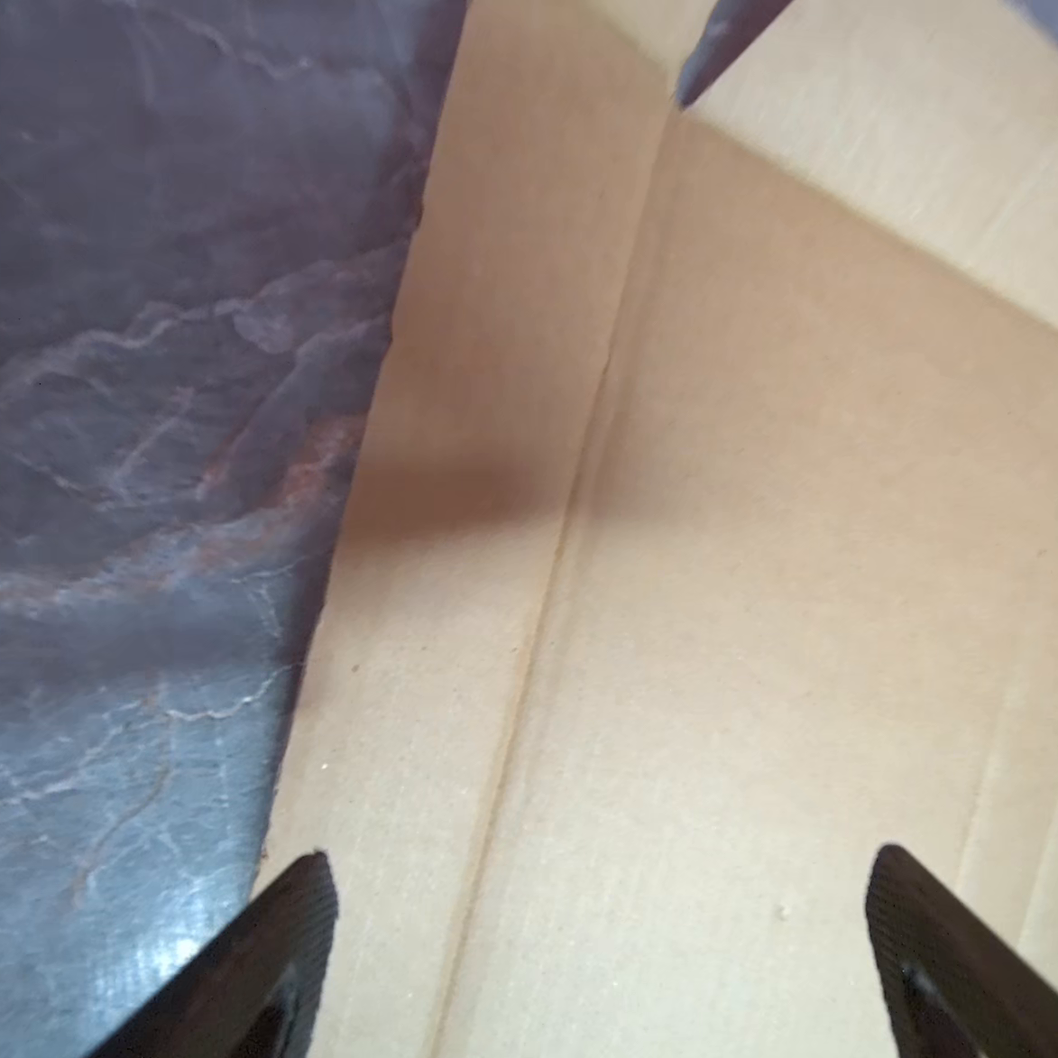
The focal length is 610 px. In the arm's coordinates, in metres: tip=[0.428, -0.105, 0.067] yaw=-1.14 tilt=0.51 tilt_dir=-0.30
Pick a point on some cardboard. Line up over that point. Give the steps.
Cardboard: at (802, 569)
Going straight down, the gripper lands at: (511, 740)
Offset right in the picture ≈ 0.083 m
Offset up in the picture ≈ 0.035 m
Picture right, in the arm's axes = (cos(yaw), sin(yaw)) = (cos(-1.14), sin(-1.14)) = (0.418, -0.909)
Picture up, in the arm's axes = (-sin(yaw), cos(yaw)) = (0.909, 0.418)
Move = offset right × picture right + offset up × picture up = 0.083 × (0.418, -0.909) + 0.035 × (0.909, 0.418) = (0.067, -0.061) m
Goal = tip + move = (0.428, -0.105) + (0.067, -0.061) = (0.495, -0.166) m
Length of the move = √(0.067² + (-0.061)²) = 0.091 m
Lined up already (within 0.02 m)? 0.091 ≥ 0.02, so no
